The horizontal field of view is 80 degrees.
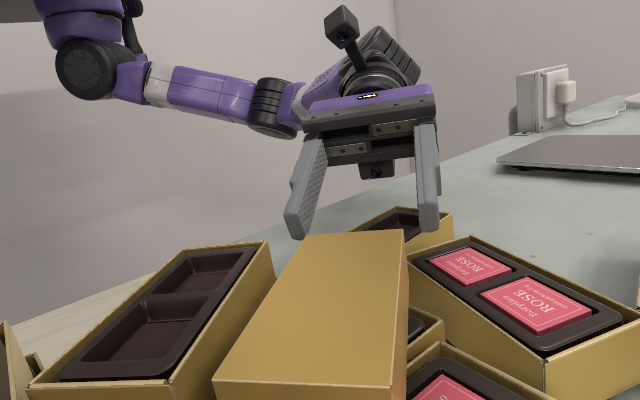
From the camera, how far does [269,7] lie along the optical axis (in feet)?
5.998

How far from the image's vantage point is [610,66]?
1.515m

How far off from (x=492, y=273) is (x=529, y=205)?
0.214 m

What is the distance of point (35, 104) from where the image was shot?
54.04 inches

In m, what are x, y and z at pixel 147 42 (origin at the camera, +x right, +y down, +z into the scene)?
(-0.699, -0.639, 1.551)

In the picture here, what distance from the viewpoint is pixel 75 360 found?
5.94 inches

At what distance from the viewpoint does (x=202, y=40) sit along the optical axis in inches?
65.84

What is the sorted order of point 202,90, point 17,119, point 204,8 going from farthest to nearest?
point 204,8, point 17,119, point 202,90

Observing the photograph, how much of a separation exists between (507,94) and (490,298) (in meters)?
1.957

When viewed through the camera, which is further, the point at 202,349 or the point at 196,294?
the point at 196,294

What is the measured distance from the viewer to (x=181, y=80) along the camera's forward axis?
0.745 m

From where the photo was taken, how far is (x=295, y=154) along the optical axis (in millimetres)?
2023

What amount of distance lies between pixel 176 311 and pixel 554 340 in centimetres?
17.3

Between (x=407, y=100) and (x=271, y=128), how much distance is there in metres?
0.430

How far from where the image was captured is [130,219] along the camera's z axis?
1605 millimetres

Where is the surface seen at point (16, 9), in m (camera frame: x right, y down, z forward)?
(-0.634, -0.398, 0.799)

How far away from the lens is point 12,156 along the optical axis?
4.447 ft

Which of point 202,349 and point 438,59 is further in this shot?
point 438,59

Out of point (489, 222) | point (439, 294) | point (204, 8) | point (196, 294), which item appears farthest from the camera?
point (204, 8)

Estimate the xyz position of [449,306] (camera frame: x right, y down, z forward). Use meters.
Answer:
(0.072, 0.059, 0.213)

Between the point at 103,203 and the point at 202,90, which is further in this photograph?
the point at 103,203

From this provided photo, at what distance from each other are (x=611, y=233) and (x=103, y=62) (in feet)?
2.719

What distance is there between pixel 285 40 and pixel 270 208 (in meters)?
0.845
